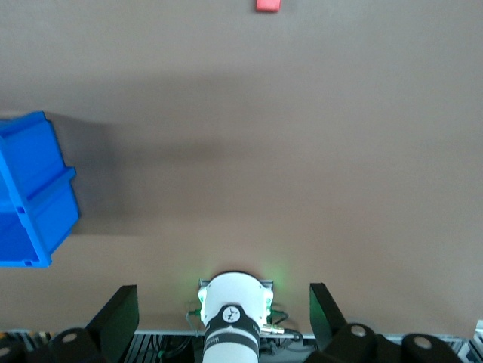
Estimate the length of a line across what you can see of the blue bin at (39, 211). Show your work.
True size ~ 28.0 cm
Edges: (39, 112), (39, 266)
Apparent size = 266 - 112 = 154 px
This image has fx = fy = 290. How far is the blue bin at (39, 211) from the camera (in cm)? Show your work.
Distance = focal length * true size / apparent size = 290 * 28.0 / 154 = 52.7 cm
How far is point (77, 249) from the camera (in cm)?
69.9
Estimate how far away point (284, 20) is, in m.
0.458
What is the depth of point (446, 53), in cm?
46.9
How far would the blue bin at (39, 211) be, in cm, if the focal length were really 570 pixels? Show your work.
Distance = focal length * true size / apparent size = 570 * 28.0 / 154 = 103.6 cm
